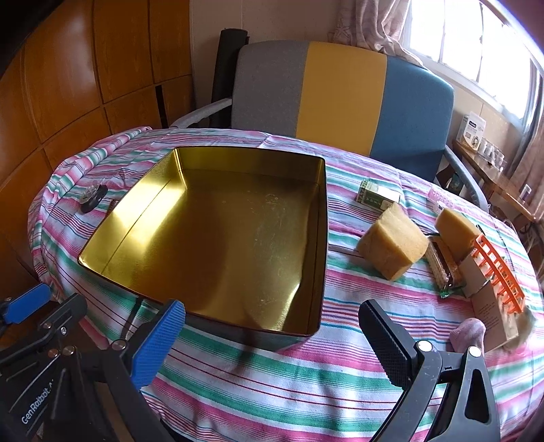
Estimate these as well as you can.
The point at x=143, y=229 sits 264 mm from the camera.
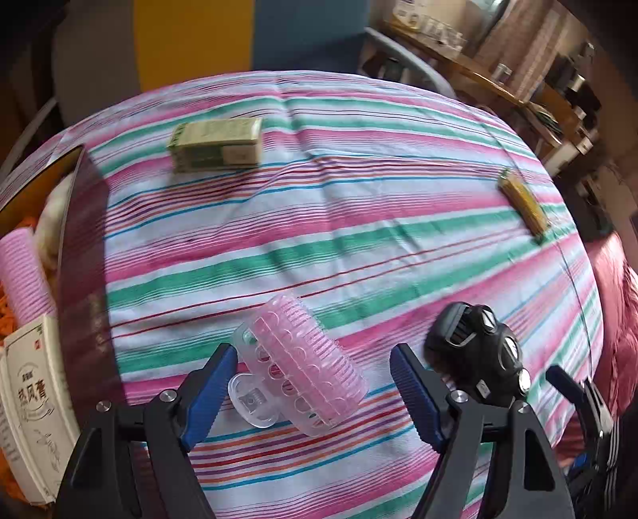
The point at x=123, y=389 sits 101 mm from the camera.
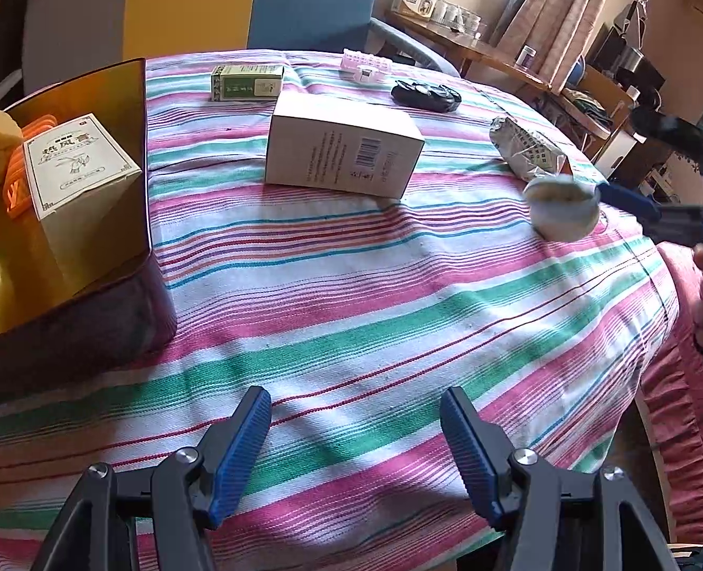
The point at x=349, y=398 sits 133 mm from the camera.
